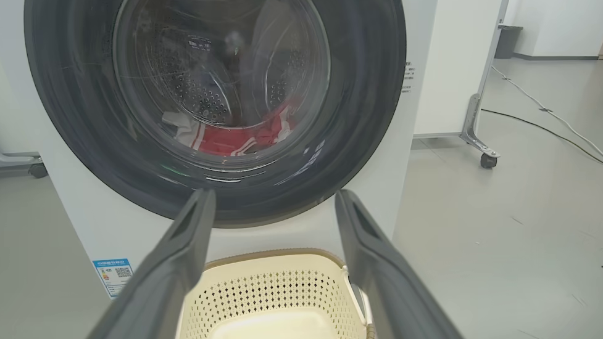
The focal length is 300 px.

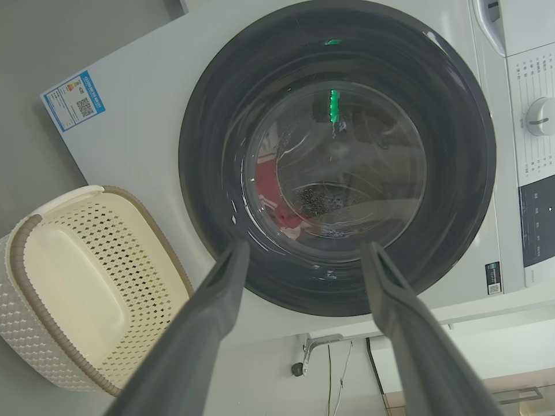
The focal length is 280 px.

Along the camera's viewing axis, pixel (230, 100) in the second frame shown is 40 centimetres out.
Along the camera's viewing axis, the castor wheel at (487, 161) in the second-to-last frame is 112 centimetres out.
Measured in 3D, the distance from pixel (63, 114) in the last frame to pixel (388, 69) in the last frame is 47 centimetres.
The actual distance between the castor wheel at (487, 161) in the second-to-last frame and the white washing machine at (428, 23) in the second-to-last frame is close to 92 centimetres.
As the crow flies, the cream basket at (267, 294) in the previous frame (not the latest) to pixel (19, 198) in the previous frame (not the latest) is 81 centimetres.
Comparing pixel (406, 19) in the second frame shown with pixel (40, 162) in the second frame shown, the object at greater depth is pixel (40, 162) in the second frame shown.
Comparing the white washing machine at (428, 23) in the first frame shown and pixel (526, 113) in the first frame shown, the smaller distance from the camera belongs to the white washing machine at (428, 23) in the first frame shown.
